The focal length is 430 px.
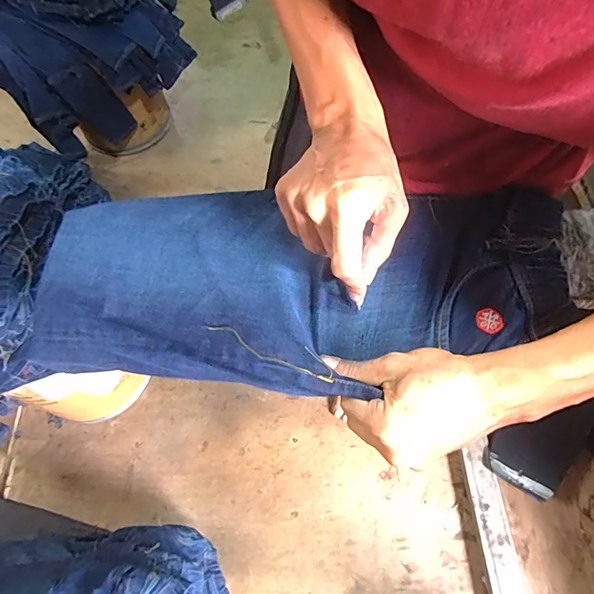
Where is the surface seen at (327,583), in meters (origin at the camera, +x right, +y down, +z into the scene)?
(0.075, 0.689, 1.038)

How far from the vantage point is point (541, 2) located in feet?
0.680

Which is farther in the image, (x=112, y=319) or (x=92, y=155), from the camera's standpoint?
(x=92, y=155)

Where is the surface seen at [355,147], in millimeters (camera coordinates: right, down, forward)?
(44, -112, 324)

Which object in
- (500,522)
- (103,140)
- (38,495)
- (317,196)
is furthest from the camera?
(103,140)

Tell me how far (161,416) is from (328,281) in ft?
3.411

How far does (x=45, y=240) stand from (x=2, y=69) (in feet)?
3.773

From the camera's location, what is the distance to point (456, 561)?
103.4 centimetres

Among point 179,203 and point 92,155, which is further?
point 92,155

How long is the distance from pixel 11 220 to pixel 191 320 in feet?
1.591

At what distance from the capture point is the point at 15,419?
1.296 m

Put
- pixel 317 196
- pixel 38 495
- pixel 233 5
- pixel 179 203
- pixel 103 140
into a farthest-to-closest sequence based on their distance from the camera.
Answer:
pixel 103 140 > pixel 233 5 > pixel 38 495 > pixel 179 203 > pixel 317 196

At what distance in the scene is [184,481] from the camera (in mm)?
1181

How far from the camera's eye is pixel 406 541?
1.066 meters

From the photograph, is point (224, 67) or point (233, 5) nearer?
point (233, 5)

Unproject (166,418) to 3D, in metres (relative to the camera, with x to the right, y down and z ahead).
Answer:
(-0.383, 0.357, 1.265)

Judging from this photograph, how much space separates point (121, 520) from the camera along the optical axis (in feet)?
3.767

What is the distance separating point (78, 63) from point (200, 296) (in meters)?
1.458

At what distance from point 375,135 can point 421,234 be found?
0.112m

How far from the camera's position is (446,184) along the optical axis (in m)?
0.413

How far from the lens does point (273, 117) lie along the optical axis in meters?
1.932

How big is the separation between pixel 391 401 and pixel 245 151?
1687 mm

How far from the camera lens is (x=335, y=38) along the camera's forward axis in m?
0.327
